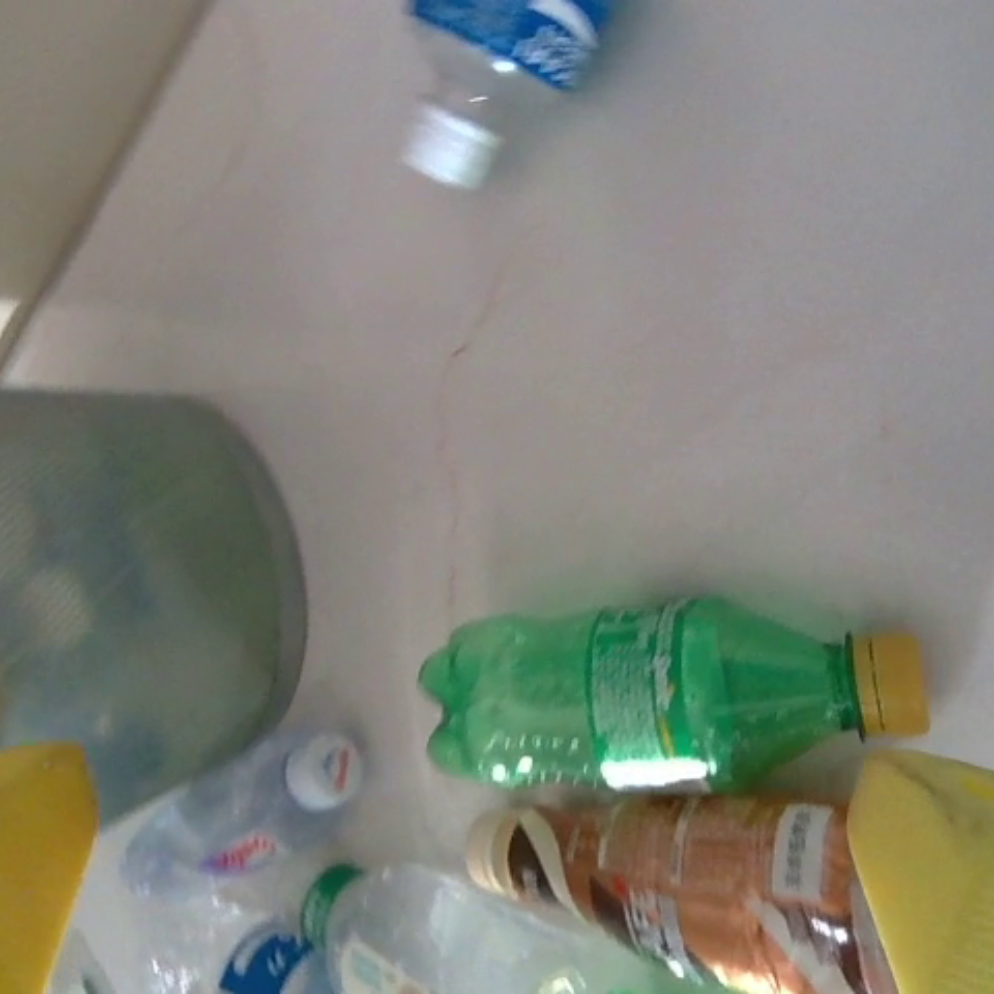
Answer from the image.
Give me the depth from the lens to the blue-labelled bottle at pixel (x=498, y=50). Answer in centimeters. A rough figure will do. 26
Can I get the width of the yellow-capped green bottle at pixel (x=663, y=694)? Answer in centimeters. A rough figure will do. 6
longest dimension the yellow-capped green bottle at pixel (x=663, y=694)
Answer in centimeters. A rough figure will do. 15
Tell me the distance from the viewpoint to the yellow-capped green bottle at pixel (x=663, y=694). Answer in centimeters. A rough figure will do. 24
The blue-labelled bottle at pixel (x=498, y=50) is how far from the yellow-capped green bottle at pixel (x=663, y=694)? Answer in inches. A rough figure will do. 8
